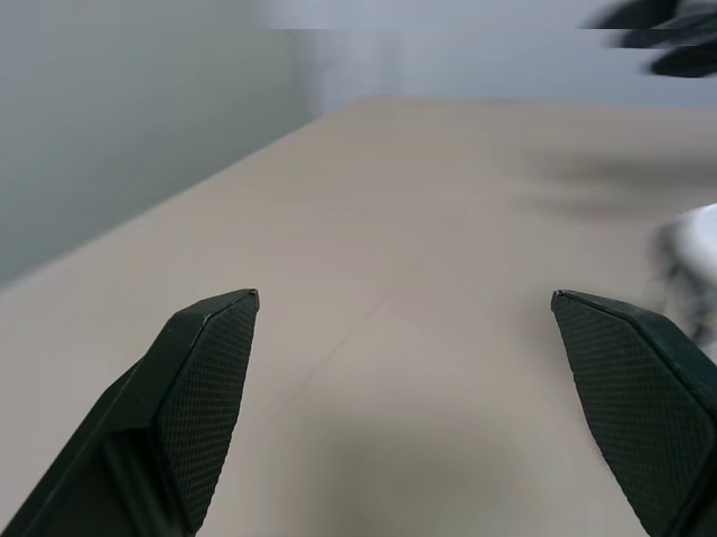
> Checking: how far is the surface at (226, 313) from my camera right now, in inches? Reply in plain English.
The estimated depth of the surface at (226, 313) from the camera is 3.2 inches.
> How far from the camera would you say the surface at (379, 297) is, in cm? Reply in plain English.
The camera is separated from the surface at (379, 297) by 38.3 centimetres.
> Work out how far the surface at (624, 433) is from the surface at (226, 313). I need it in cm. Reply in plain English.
The Euclidean distance from the surface at (624, 433) to the surface at (226, 313) measures 7.3 centimetres.
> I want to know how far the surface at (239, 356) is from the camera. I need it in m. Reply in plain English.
From the lens, the surface at (239, 356) is about 0.089 metres away.
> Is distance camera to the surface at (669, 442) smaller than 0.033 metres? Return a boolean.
false
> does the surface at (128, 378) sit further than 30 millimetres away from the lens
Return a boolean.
true
